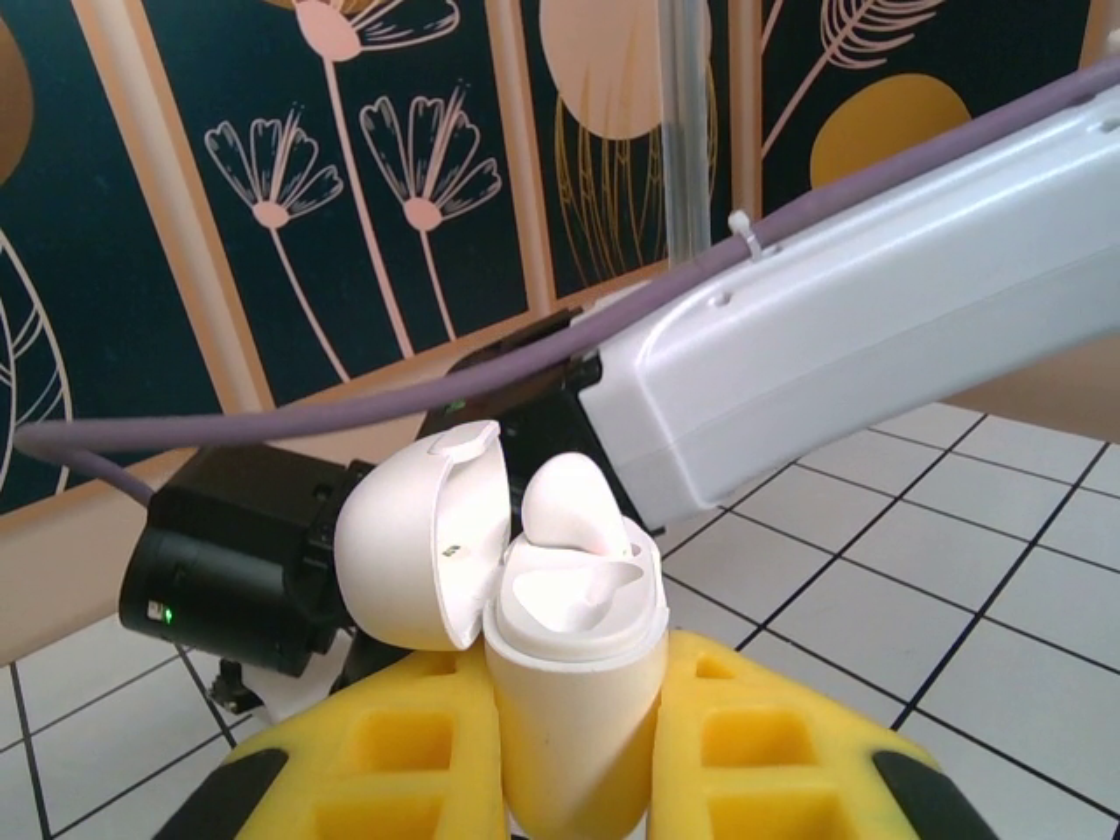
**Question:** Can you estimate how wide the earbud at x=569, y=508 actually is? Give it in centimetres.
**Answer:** approximately 1.3 cm

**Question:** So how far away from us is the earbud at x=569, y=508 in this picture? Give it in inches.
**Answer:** approximately 3.6 in

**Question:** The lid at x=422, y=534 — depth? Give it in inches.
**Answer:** approximately 2.8 in

